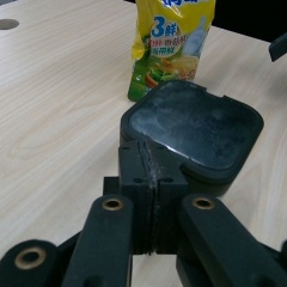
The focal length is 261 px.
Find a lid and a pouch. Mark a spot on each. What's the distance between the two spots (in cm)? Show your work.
Lid: pixel (193, 128), depth ≈ 14.9 cm
Pouch: pixel (172, 41), depth ≈ 26.2 cm
Gap in the image plane ≈ 9.6 cm
Depth gap = 26.2 - 14.9 = 11.3 cm
Distance = √(gap in the image plane² + depth gap²) = √(9.6² + 11.3²) = 14.8 cm
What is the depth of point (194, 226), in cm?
6.4
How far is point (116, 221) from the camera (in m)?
0.07
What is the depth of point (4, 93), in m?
0.31
